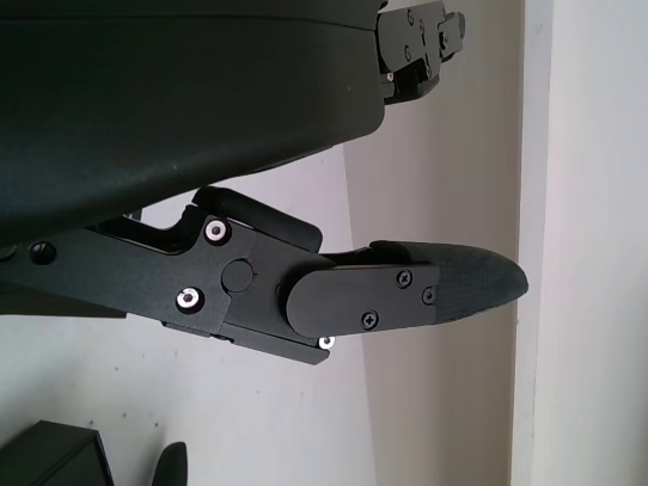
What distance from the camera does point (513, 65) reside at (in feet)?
1.457

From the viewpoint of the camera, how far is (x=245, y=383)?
37.5cm

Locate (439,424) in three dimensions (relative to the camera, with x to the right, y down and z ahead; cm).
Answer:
(15.7, 24.6, 63.6)

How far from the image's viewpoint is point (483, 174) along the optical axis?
49.3 centimetres

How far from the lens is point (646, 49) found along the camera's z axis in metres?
0.402

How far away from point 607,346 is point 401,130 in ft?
1.086

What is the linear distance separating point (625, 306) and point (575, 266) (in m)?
0.067

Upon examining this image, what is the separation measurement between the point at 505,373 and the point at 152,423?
435 mm

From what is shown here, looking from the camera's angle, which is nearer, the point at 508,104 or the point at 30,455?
the point at 30,455

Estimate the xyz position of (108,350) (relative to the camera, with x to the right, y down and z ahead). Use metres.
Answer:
(-0.115, 0.057, 0.255)

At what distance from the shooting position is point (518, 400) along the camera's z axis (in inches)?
21.64

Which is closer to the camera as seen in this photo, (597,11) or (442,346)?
(597,11)

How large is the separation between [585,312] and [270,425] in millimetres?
353

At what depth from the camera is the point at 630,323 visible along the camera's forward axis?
0.488 metres

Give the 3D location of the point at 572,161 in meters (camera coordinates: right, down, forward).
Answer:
(0.247, -0.081, 0.453)

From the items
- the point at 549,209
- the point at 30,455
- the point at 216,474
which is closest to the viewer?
the point at 30,455

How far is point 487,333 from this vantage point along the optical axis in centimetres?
56.1

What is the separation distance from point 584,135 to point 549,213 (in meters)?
0.084

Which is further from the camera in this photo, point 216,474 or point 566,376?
point 566,376

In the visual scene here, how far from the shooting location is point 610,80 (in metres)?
0.419

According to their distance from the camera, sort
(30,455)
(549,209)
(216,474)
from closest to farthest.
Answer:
(30,455), (216,474), (549,209)

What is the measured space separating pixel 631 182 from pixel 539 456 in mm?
360

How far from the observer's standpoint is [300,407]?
18.32 inches
